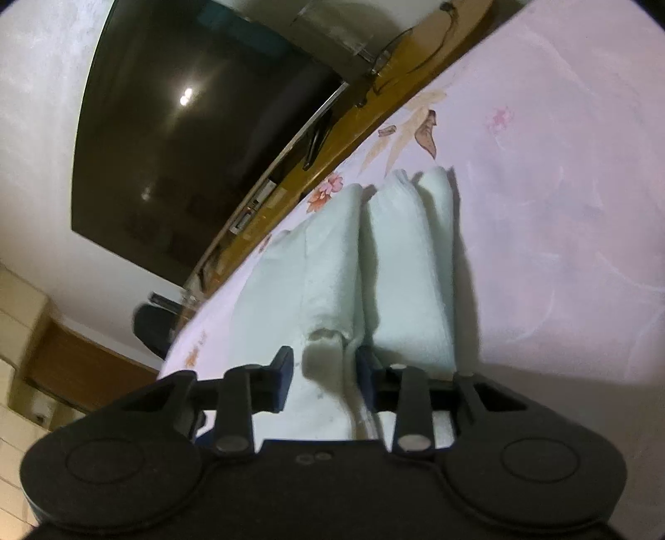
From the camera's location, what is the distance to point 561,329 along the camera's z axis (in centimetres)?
10.1

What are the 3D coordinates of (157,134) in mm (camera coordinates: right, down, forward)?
(-532, -464, 759)

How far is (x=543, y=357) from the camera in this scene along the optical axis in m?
0.103

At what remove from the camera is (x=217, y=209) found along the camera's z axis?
3.336ft

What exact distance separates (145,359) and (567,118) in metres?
3.644

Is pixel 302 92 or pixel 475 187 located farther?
pixel 302 92

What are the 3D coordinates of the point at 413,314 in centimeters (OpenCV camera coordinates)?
(3.8, 1.3, 14.0)

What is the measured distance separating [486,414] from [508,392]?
0.054 feet

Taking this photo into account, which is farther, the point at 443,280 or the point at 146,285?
the point at 146,285

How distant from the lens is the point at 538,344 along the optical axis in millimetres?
108

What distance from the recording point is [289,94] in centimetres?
68.7

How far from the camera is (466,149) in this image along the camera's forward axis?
193mm

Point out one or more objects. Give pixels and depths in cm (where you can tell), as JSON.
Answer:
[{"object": "large dark television", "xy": [195, 137], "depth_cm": 78.1}, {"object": "garment", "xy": [328, 374]}]

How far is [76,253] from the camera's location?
1630mm

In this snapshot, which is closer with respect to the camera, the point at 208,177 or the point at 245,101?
the point at 245,101

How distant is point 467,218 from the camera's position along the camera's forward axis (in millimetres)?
169

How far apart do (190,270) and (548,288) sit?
1391 mm

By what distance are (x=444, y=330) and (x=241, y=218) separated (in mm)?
1023
